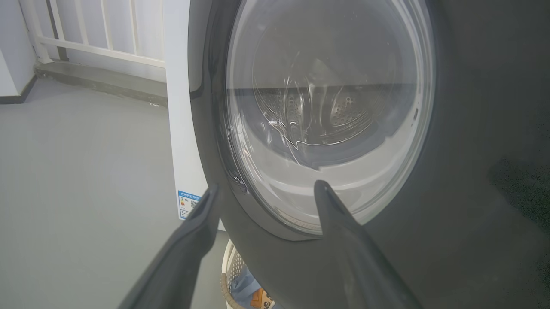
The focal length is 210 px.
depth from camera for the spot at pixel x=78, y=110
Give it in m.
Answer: 1.083
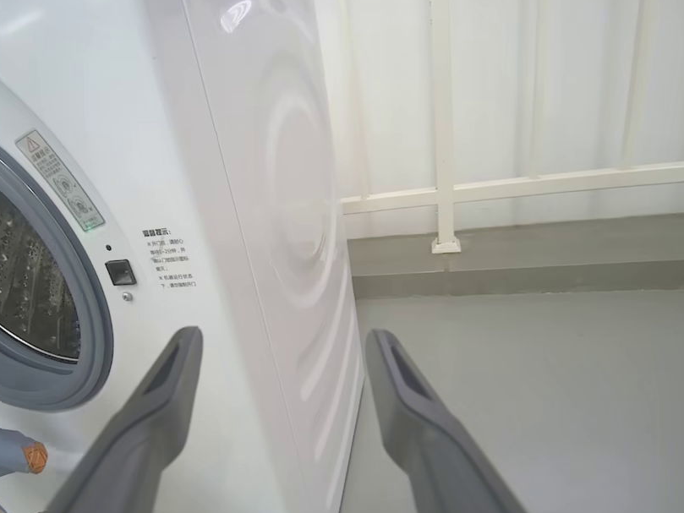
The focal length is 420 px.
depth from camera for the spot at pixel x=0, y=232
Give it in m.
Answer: 0.584
